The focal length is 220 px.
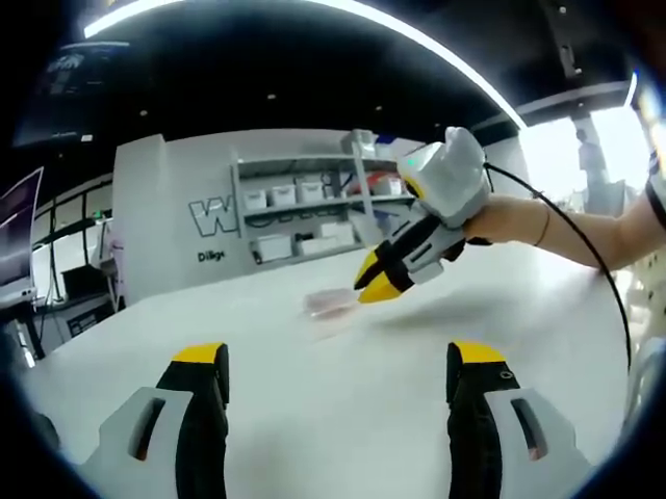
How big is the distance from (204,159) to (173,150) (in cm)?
54.4

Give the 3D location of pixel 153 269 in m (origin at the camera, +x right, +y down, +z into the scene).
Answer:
(-2.279, 0.255, 2.044)

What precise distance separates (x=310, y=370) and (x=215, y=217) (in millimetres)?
2899

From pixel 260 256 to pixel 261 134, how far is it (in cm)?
184.5

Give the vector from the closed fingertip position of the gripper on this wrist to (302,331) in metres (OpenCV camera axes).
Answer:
(-0.043, 0.058, 0.154)

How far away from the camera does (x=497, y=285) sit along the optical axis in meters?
0.267

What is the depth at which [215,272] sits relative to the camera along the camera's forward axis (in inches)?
99.73

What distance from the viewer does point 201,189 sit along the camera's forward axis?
8.096 feet

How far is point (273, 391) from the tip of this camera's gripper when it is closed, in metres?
0.089

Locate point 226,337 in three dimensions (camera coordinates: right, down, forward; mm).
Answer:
(-164, 131, 281)

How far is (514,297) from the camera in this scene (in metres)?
0.208

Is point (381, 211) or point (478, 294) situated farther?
point (381, 211)

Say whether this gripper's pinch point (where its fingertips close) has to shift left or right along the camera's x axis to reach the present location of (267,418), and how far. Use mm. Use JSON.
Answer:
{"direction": "left", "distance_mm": 46}

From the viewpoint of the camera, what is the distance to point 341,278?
59.5 cm

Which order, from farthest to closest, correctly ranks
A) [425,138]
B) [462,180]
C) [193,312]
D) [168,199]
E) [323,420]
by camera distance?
[425,138] → [168,199] → [193,312] → [462,180] → [323,420]

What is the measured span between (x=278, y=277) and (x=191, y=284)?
222.9 centimetres

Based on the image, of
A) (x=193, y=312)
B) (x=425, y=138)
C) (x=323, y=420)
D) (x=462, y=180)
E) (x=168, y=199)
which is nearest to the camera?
(x=323, y=420)

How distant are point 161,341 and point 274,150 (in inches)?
124.87

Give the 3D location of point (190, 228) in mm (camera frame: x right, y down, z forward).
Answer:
(-1873, -271, 2393)

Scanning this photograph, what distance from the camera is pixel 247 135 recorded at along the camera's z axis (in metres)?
2.759

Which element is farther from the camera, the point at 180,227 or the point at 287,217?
the point at 287,217

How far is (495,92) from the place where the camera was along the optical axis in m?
2.080

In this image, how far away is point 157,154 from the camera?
2084mm

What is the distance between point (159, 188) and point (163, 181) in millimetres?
114

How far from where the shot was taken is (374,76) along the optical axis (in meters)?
2.388

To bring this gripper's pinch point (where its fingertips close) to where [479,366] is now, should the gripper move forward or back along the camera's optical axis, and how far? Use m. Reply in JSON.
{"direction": "back", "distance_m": 0.053}

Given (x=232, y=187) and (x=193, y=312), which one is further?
(x=232, y=187)
